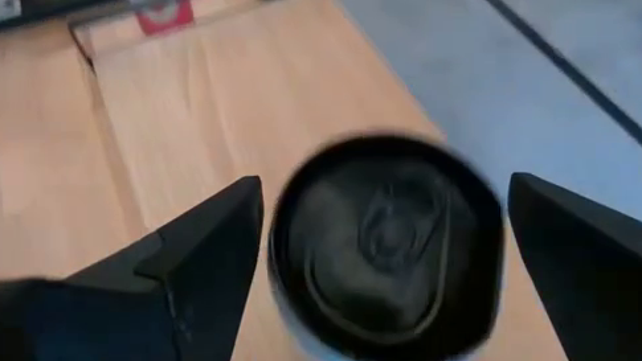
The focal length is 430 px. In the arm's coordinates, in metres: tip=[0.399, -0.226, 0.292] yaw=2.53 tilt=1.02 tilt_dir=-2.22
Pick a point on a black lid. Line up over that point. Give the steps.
Black lid: at (387, 238)
Where the gripper would land: (383, 200)
Error right in the image ≈ -0.001 m
Error up in the image ≈ -0.013 m
Image right, in the arm's axes = (cos(yaw), sin(yaw)) = (cos(2.53), sin(2.53)) = (-0.819, 0.574)
Image up, in the arm's axes = (-sin(yaw), cos(yaw)) = (-0.574, -0.819)
Move = error right × image right + error up × image up = -0.001 × (-0.819, 0.574) + (-0.013) × (-0.574, -0.819) = (0.008, 0.010) m
New position = tip + move = (0.399, -0.226) + (0.008, 0.010) = (0.407, -0.216) m
Length of the move = √(0.008² + 0.010²) = 0.013 m
Lined up before moving (within 0.02 m)? 0.013 < 0.02, so yes
